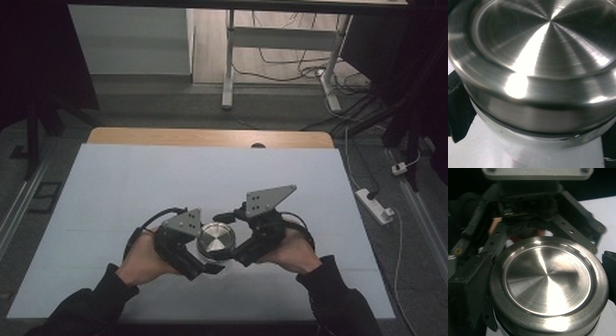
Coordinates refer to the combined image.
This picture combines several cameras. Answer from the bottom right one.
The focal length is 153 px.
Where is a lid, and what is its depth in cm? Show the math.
Location: (547, 280)
Edges: (489, 285), (607, 285)
Span in pixels = 607 − 489 = 118 px
Real span ≈ 6.3 cm
Depth = focal length × real span ÷ span in pixels = 153 × 6.3 ÷ 118 = 8.2 cm
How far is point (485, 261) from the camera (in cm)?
8.2
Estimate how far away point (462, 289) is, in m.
0.063
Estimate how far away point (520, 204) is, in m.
0.125
